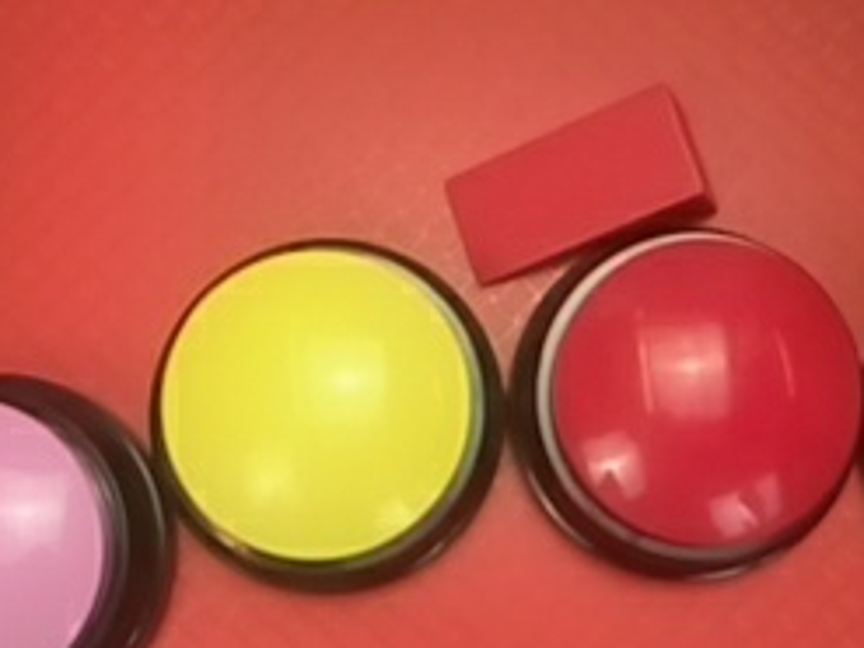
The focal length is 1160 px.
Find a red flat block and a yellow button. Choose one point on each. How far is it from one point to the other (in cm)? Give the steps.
Red flat block: at (578, 187), depth ≈ 29.0 cm
Yellow button: at (323, 411), depth ≈ 26.2 cm
Gap in the image plane ≈ 8.3 cm
Depth gap = 29.0 - 26.2 = 2.8 cm
Distance = sqrt(gap in the image plane^2 + depth gap^2) = sqrt(8.3^2 + 2.8^2) = 8.8 cm
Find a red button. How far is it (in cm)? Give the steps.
Location: (701, 390)
Edge pixels: (696, 232), (696, 572)
Span in pixels = 572 - 232 = 340 px
Physical span ≈ 8.0 cm
Depth = focal length * physical span / span in pixels = 1160 * 8.0 / 340 = 27.3 cm
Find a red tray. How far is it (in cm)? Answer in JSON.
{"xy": [57, 82], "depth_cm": 30.3}
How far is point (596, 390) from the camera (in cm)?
26.8
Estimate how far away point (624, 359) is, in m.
0.266
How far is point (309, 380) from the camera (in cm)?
26.2
